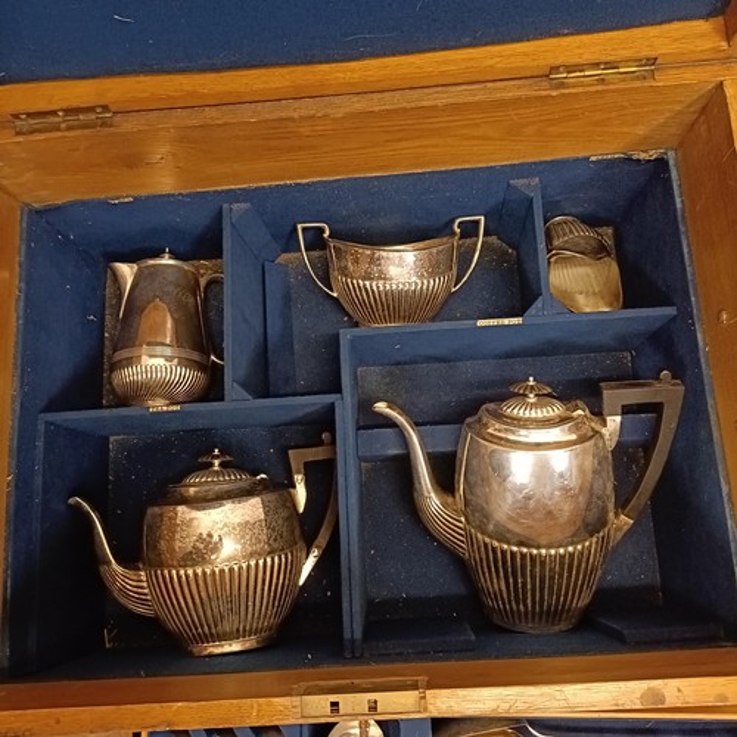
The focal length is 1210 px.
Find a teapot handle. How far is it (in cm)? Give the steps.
Position in the image: (662, 439)
Edge pixels: (616, 541), (650, 381)
Span in pixels = sqrt((650 - 616)^2 + (541 - 381)^2) = 164 px
Actual span: about 15.4 cm
Depth = focal length * actual span / span in pixels = 1210 * 15.4 / 164 = 113.6 cm
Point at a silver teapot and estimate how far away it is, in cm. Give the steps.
Position in the image: (538, 496)
Edge pixels: (473, 578), (665, 372)
Span in pixels = sqrt((665 - 473)^2 + (578 - 372)^2) = 282 px
Actual span: about 25.5 cm
Depth = focal length * actual span / span in pixels = 1210 * 25.5 / 282 = 109.4 cm
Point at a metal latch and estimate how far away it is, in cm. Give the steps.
Position in the image: (361, 697)
Edge pixels: (298, 700), (425, 696)
Span in pixels = sqrt((425 - 298)^2 + (700 - 696)^2) = 127 px
Actual span: about 9.9 cm
Depth = focal length * actual span / span in pixels = 1210 * 9.9 / 127 = 94.3 cm
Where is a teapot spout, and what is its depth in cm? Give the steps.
Position in the image: (428, 487)
Edge pixels: (389, 403), (463, 557)
Span in pixels = sqrt((463 - 389)^2 + (557 - 403)^2) = 171 px
Actual span: about 16.1 cm
Depth = focal length * actual span / span in pixels = 1210 * 16.1 / 171 = 113.9 cm
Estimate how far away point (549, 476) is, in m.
1.077
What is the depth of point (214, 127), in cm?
109.3
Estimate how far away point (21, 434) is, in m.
1.145
